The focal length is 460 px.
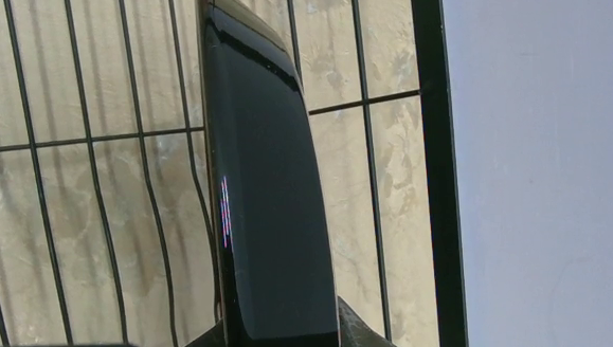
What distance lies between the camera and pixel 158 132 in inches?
10.73

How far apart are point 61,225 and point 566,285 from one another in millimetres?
350

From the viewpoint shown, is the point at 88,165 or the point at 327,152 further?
the point at 327,152

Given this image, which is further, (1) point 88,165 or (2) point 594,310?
(2) point 594,310

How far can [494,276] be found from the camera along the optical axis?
0.40 m

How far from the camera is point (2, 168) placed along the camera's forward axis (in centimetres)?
23.2

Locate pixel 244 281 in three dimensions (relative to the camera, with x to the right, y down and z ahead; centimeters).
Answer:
(-1.1, 1.9, 8.0)

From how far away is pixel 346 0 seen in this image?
0.35 metres

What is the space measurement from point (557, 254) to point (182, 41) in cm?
31.1

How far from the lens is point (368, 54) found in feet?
1.19

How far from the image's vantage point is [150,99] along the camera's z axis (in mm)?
272

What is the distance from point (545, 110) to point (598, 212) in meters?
0.08

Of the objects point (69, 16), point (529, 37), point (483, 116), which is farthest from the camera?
point (483, 116)

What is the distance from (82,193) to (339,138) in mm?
181

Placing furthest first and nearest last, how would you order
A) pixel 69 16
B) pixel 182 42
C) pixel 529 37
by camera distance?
pixel 529 37
pixel 182 42
pixel 69 16

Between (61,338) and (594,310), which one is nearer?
(61,338)

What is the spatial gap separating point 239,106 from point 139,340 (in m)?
0.23

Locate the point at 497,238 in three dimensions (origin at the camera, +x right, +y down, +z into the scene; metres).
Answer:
(0.163, 0.056, 0.391)

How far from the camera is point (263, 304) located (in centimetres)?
8.0

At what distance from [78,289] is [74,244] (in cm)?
2.5

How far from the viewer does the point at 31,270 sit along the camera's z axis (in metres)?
0.24

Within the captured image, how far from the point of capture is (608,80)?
308 millimetres

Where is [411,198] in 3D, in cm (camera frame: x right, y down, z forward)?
(8.8, 2.1, 38.8)
